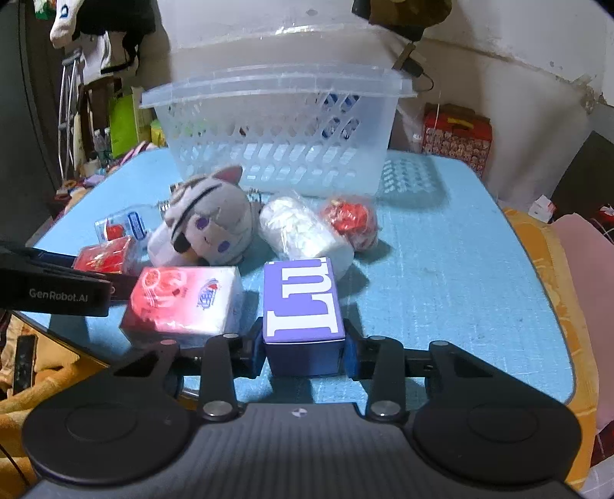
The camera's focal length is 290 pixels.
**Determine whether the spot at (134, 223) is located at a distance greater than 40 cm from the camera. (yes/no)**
no

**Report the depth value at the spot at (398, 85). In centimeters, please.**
Depth: 19.4 cm.

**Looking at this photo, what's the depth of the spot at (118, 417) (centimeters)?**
Its depth is about 4.4 cm.

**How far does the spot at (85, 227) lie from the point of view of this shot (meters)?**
That's 0.280 m.

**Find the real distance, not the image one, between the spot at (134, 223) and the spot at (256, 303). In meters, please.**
Around 0.137 m, point to point.

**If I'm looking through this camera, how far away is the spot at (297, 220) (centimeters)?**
It's 18.7 cm away.

